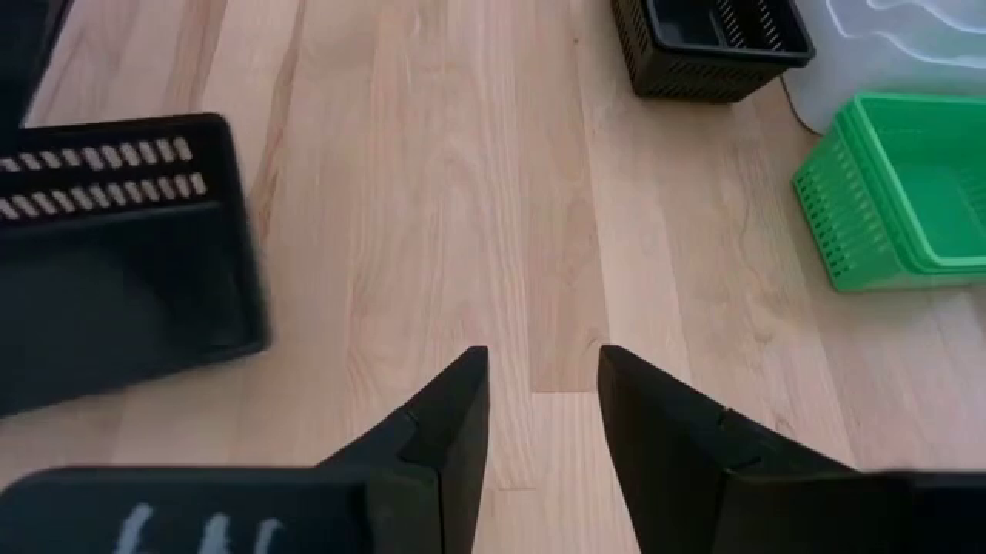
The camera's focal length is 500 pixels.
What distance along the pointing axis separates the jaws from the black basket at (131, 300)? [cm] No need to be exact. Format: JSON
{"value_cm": 11}
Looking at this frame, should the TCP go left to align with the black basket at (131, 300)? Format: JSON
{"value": true}
